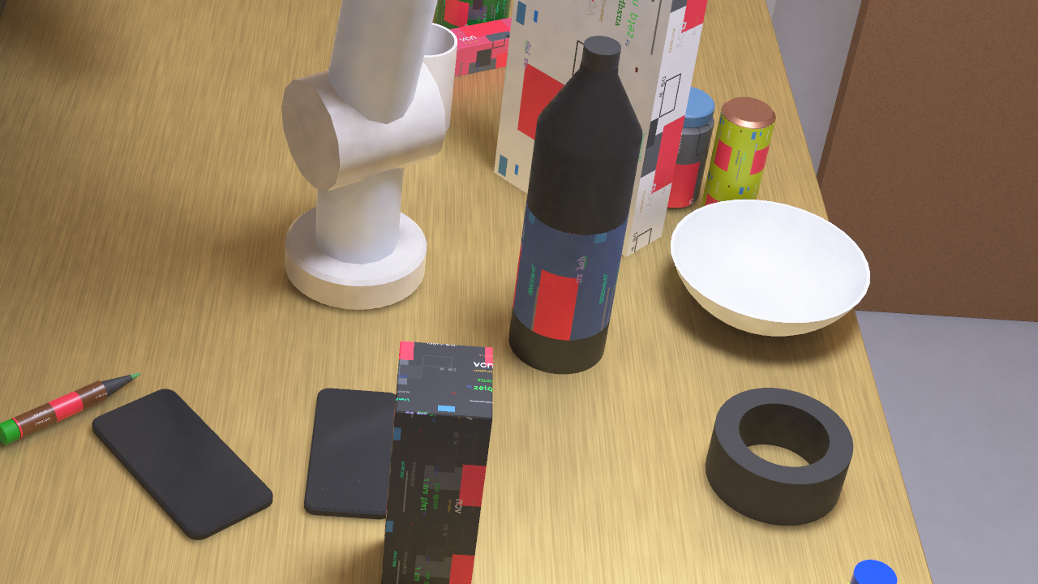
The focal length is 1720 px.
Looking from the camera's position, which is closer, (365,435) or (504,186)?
(365,435)

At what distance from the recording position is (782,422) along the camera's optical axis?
146.5cm

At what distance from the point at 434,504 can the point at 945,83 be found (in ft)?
5.984

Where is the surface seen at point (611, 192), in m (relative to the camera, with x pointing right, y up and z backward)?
(0.076, 0.082, -1.410)

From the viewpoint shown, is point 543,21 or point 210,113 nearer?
point 543,21

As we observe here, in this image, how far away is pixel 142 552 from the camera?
1.312 m

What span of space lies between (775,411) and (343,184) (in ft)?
1.377

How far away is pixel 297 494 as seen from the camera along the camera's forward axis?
137.7 cm

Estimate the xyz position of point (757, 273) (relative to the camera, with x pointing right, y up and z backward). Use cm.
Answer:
(23.2, 1.8, -166.6)

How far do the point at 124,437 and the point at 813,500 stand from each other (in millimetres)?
563

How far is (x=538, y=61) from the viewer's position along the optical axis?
164.6 cm

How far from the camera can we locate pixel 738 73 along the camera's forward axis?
197.0 centimetres

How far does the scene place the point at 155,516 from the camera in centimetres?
134.3

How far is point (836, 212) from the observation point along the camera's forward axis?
116.64 inches

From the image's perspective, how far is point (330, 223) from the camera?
1543 mm

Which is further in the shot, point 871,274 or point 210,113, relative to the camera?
point 871,274

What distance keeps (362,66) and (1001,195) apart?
1809mm
